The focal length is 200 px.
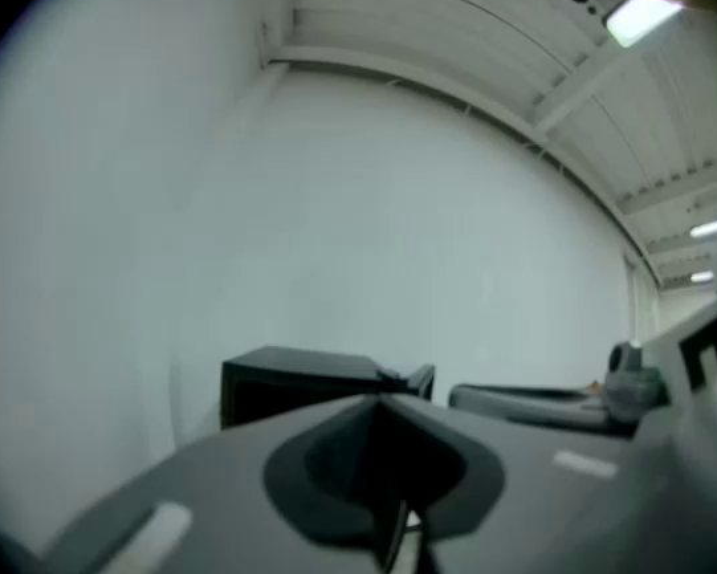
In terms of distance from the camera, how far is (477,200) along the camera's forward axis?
3.031 ft

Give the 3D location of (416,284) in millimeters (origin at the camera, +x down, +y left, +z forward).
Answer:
(-12, -238, 793)

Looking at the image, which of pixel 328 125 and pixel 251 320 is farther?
pixel 328 125

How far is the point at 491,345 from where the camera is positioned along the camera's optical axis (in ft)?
2.62

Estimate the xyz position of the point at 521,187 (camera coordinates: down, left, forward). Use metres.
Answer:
(-0.687, -1.072, 1.018)

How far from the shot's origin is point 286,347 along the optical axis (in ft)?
2.20

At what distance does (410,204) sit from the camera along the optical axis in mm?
853

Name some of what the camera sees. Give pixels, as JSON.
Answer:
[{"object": "ceiling lamp", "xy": [640, 13]}]

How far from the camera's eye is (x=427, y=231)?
84.2 centimetres

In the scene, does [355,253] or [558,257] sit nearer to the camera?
[355,253]

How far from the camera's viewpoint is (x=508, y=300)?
85.1 cm

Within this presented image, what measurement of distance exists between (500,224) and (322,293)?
39.25 inches

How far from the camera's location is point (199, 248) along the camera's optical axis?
0.69 m

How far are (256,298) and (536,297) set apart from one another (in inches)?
54.79

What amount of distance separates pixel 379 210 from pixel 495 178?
2.713 feet

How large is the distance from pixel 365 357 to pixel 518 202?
1298mm

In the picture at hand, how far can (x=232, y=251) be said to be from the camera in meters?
0.71
